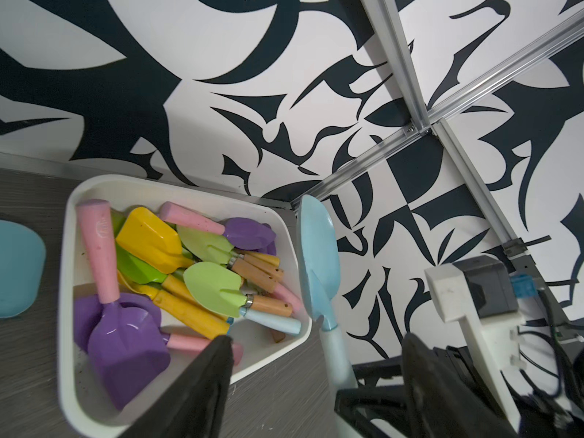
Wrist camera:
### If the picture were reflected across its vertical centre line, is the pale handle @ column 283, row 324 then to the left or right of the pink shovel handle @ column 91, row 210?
left

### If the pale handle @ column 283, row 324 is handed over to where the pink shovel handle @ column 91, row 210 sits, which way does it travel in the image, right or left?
left

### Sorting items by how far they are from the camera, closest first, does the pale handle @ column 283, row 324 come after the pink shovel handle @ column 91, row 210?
yes

